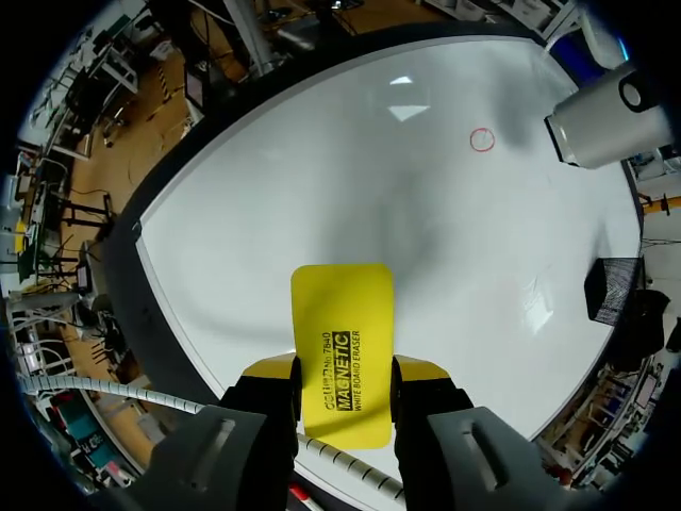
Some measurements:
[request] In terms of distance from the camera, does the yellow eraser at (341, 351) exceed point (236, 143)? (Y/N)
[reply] N
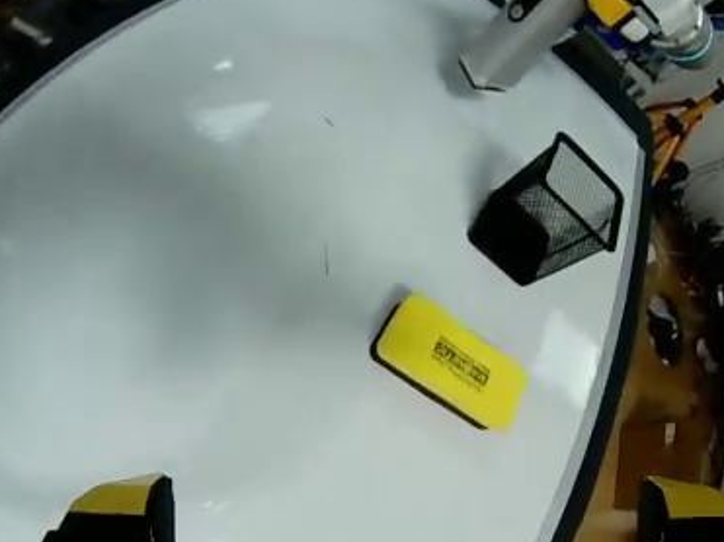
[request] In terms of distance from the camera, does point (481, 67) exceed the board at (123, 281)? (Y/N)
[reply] Y
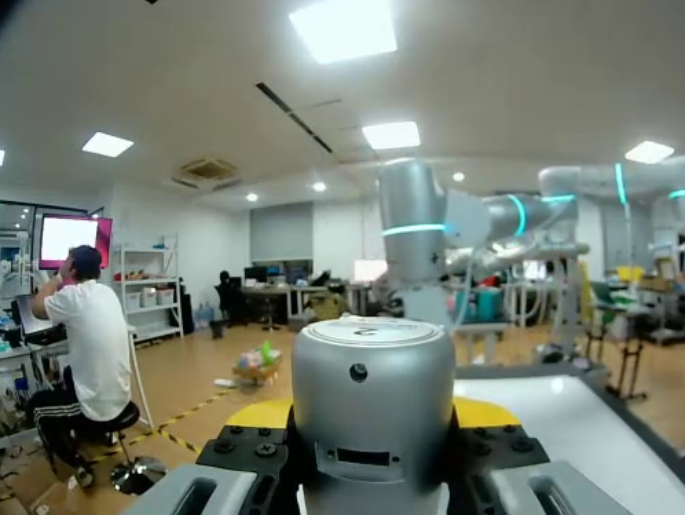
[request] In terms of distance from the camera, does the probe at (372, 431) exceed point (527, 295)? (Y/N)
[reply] N
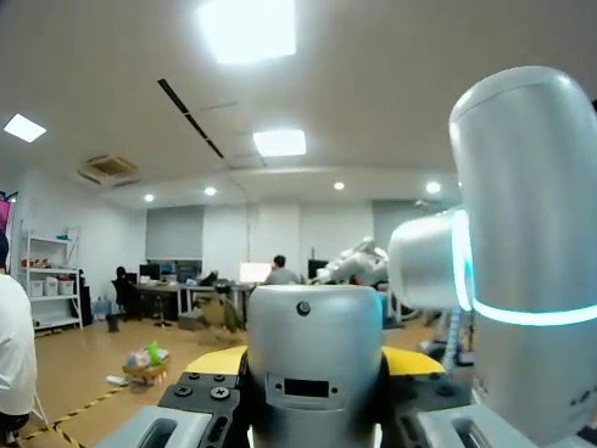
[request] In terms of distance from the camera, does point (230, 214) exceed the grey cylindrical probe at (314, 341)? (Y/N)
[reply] Y
